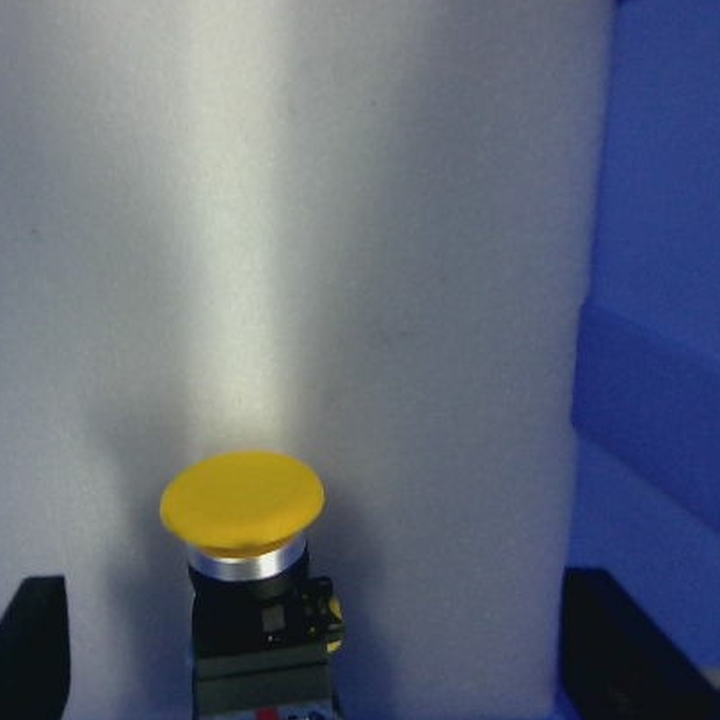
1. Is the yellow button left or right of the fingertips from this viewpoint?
left
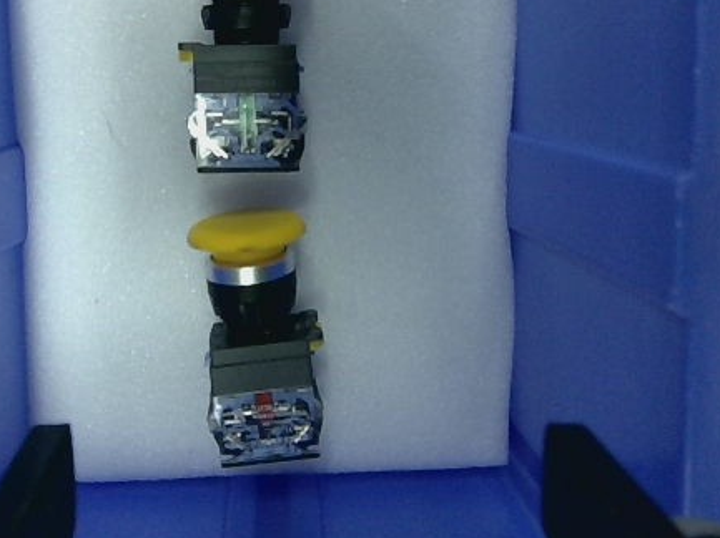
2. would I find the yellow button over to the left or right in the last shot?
left
